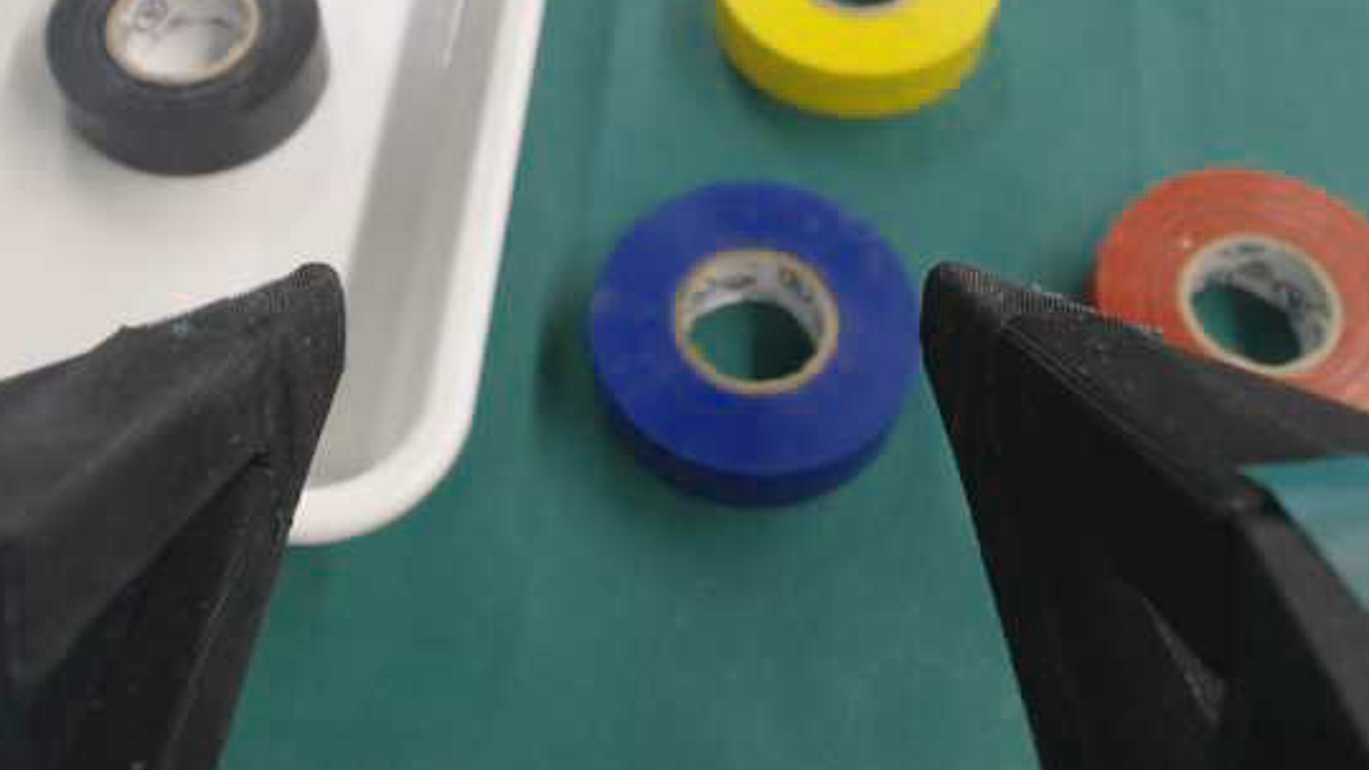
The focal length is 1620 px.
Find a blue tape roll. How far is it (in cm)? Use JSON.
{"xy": [732, 440], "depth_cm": 34.6}
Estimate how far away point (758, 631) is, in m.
0.34
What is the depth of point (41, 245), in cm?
38.8
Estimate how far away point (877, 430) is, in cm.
34.7
